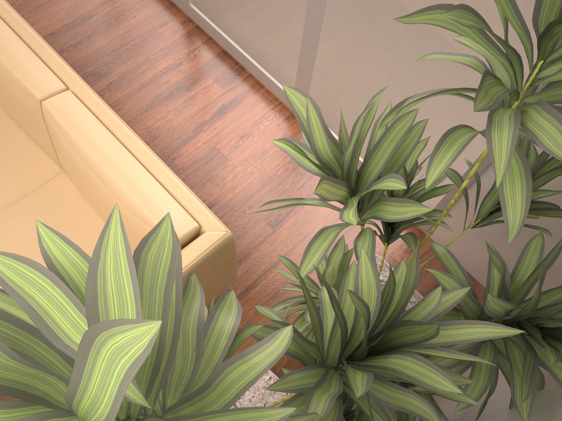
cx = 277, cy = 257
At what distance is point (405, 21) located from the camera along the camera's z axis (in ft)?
3.53

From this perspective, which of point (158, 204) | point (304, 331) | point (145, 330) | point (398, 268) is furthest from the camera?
point (304, 331)

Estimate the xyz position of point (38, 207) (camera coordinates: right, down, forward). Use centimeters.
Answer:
(-107, -22, 217)

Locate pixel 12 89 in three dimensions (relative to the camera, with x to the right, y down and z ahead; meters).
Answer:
(-1.07, -0.68, 1.95)

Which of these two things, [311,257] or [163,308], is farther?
[311,257]

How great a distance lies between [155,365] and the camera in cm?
70

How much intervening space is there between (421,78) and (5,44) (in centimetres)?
168

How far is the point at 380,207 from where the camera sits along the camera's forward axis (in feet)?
4.30

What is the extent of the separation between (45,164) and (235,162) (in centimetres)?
99

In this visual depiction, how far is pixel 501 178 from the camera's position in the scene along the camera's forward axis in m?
0.97

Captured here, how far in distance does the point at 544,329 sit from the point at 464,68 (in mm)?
1045

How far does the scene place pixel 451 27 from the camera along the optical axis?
1.08 m

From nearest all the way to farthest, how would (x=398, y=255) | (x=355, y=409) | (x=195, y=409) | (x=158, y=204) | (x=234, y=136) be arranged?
(x=195, y=409) < (x=355, y=409) < (x=158, y=204) < (x=398, y=255) < (x=234, y=136)

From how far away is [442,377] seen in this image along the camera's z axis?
1005 mm

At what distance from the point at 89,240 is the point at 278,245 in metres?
0.97

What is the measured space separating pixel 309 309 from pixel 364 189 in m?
0.38

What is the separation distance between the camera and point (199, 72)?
2.97 m

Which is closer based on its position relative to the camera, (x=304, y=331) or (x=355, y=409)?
(x=355, y=409)

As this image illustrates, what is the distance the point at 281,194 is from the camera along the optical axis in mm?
2733

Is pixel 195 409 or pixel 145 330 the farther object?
pixel 195 409

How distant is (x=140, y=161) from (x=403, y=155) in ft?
3.29

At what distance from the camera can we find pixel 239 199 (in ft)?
8.87

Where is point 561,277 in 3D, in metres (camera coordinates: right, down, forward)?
(1.25, 0.09, 2.13)
